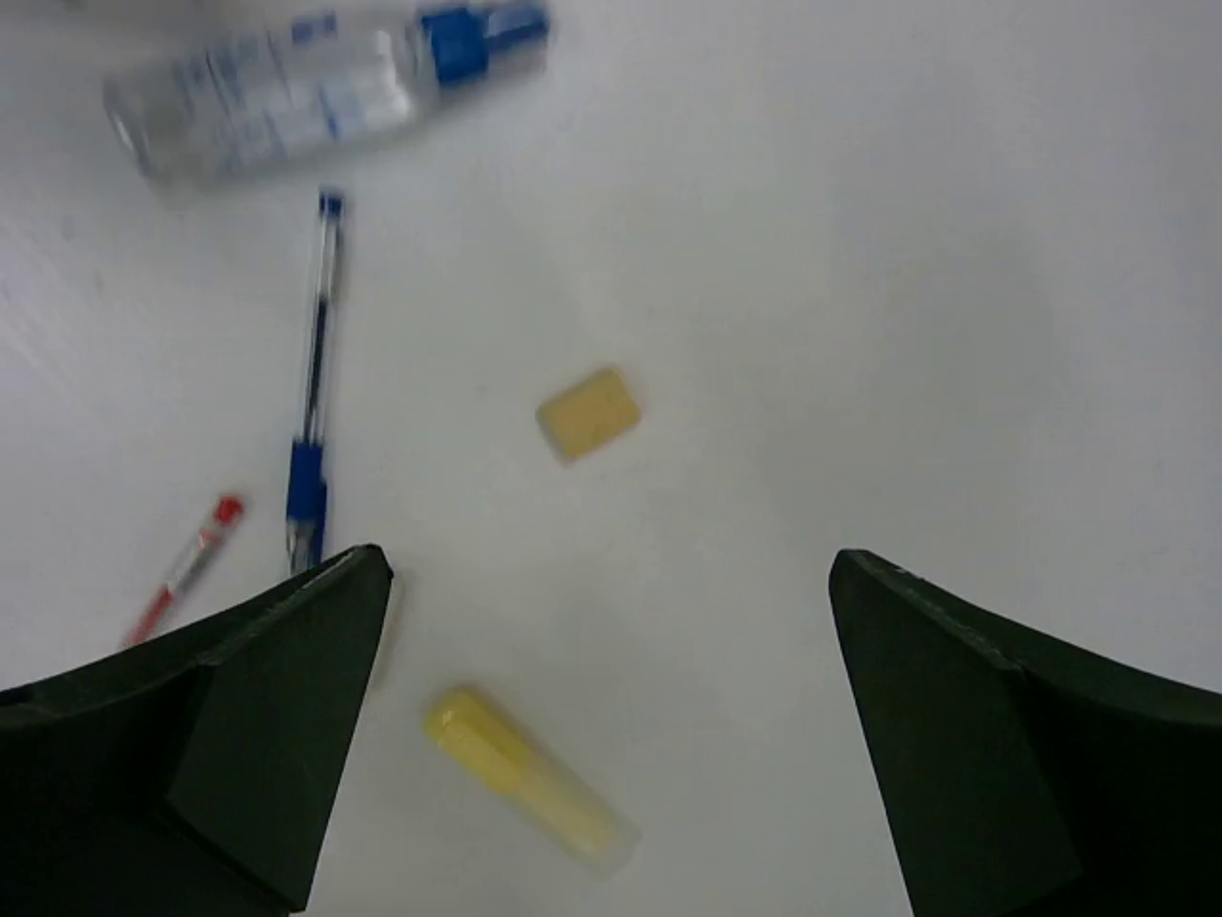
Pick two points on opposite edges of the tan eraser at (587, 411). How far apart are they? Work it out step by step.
Physical size ≈ 2.4 cm
Opposite edges: (573, 386), (605, 442)
Size in pixels = sqrt((605 - 573)^2 + (442 - 386)^2) = 64 px
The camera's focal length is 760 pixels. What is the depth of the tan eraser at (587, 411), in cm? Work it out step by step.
Distance = focal length * physical size / size in pixels = 760 * 2.4 / 64 = 28.5 cm
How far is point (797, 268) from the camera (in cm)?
29.0
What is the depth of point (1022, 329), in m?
0.320
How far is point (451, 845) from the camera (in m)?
0.325
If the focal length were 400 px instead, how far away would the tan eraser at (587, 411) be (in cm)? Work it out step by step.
Distance = focal length * physical size / size in pixels = 400 * 2.4 / 64 = 15.0 cm
